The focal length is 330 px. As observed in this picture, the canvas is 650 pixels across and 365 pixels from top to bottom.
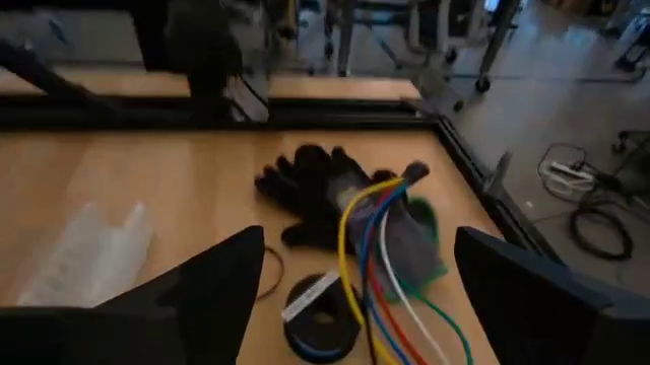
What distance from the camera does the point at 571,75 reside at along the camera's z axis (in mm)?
3061

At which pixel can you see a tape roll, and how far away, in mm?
(317, 319), 290 mm

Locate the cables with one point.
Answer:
(371, 274)

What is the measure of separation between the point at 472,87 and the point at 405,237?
8.443ft

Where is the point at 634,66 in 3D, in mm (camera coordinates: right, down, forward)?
(3085, -1180, 3292)

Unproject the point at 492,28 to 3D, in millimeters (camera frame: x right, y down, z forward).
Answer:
(1245, -1175, 2484)

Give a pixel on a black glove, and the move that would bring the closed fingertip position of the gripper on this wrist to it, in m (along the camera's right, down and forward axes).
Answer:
[316,193], offset (-0.025, -0.007, 0.289)

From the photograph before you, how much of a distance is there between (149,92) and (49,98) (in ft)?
0.425

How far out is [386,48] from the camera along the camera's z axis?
274.8cm

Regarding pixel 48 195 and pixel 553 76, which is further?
pixel 553 76

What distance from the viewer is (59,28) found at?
218.7 centimetres

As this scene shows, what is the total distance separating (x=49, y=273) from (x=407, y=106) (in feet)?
1.736

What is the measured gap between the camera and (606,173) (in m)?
1.943

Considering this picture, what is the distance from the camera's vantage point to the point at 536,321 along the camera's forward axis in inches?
2.73

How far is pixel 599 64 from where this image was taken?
3.377 m

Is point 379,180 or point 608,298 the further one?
point 379,180

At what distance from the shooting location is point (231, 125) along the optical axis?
49.7cm

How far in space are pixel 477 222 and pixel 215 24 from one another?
0.422m

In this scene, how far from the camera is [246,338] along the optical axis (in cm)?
29.3

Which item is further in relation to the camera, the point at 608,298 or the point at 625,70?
the point at 625,70
